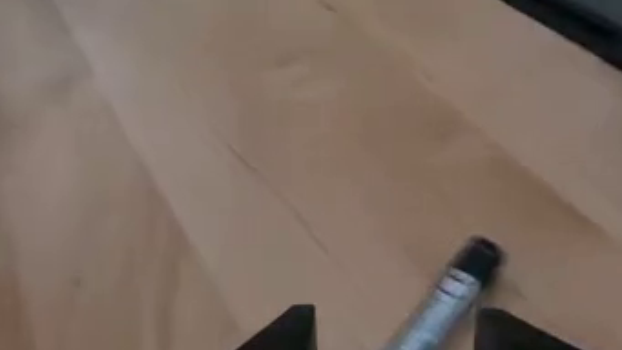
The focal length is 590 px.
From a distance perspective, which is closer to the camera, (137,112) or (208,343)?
(208,343)

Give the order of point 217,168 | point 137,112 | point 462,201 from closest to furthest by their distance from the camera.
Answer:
point 462,201
point 217,168
point 137,112

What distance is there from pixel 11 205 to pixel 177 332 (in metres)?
0.077

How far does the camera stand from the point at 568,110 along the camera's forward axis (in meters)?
0.183

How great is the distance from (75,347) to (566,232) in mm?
127

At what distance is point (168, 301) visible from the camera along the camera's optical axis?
0.150 m

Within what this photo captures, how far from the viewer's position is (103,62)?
0.236 metres

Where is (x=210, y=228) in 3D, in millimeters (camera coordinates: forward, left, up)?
(166, 28, -15)

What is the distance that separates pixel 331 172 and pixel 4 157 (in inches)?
4.36

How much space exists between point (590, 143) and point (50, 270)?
158 millimetres

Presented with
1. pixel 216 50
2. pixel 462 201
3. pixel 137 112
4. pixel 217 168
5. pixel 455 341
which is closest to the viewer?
pixel 455 341

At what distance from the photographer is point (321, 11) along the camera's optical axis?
9.56 inches

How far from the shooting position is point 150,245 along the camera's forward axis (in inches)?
6.48

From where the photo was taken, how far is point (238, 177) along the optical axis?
18.0 centimetres

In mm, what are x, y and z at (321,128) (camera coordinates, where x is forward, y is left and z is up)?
(191, -4, 14)

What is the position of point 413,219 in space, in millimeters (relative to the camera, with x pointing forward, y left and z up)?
(159, -28, -12)

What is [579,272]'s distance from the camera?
0.459 feet

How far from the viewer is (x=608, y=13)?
0.704ft

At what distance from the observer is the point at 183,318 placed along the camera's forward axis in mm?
146

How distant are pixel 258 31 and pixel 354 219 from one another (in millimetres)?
107

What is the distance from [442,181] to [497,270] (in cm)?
3.5

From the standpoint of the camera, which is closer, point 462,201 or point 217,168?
point 462,201

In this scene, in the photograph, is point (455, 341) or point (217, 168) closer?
point (455, 341)
